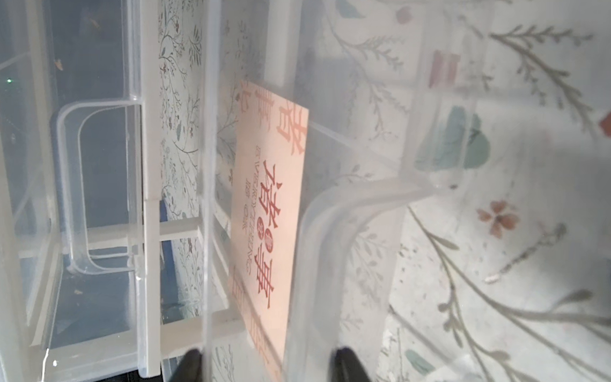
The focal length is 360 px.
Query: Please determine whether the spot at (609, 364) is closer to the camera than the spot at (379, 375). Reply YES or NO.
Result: YES
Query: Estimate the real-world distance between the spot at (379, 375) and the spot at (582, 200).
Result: 0.108 meters
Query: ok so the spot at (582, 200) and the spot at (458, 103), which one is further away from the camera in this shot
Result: the spot at (458, 103)
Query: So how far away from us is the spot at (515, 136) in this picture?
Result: 0.107 meters
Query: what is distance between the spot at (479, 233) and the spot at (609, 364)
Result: 0.039 meters
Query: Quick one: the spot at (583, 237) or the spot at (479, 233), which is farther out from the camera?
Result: the spot at (479, 233)
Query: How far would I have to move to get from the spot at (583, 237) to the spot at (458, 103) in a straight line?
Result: 0.048 meters
